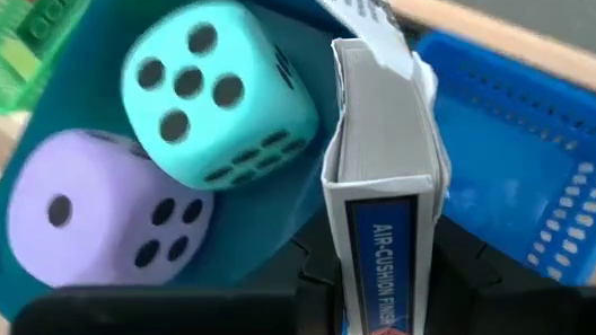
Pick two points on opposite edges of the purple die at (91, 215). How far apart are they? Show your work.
True size ≈ 10.5 cm
Edge pixels: (21, 169), (178, 272)
Apparent size = √((178 − 21)² + (272 − 169)²) = 188 px
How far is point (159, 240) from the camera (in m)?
0.211
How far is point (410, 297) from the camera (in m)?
0.077
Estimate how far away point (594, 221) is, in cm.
16.2
